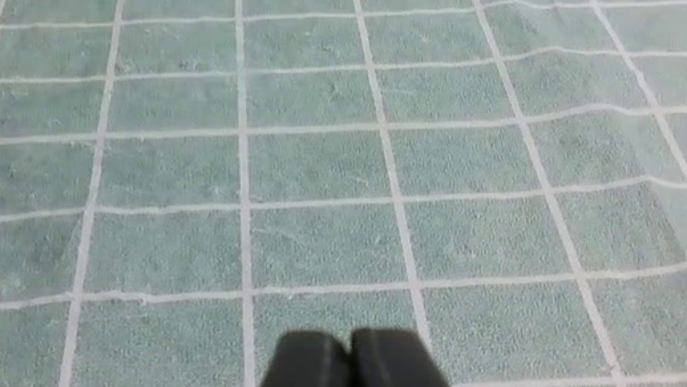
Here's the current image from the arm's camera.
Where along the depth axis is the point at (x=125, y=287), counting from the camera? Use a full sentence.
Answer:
From the lens, the point at (x=125, y=287) is about 355 mm away.
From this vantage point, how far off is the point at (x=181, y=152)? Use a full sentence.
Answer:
The point at (x=181, y=152) has a depth from the camera of 408 mm.
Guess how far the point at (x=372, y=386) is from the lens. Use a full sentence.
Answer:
Relative to the camera, the point at (x=372, y=386) sits at a depth of 103 mm.
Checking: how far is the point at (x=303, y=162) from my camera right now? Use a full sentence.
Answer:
The point at (x=303, y=162) has a depth from the camera of 403 mm.
